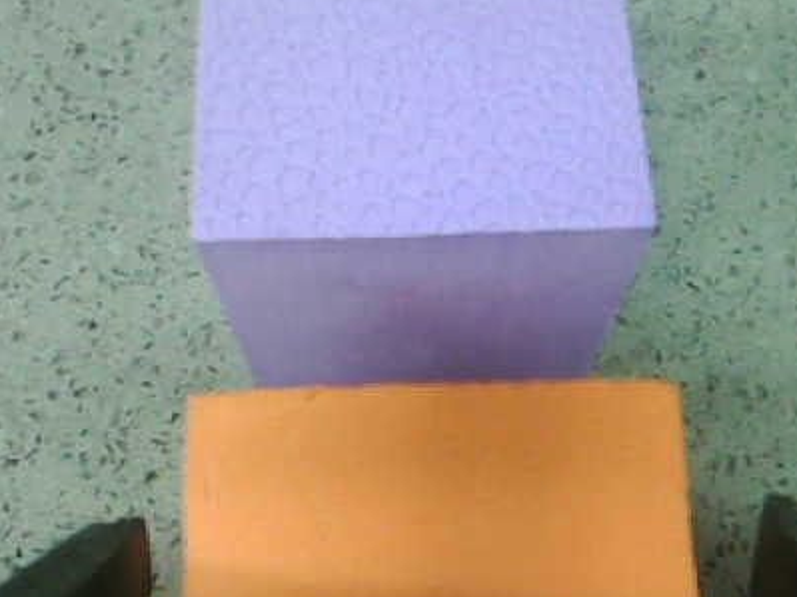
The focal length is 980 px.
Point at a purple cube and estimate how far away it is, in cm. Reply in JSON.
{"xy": [428, 208], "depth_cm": 12.7}
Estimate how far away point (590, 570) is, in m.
0.110
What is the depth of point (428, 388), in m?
0.120
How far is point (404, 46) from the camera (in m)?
0.136
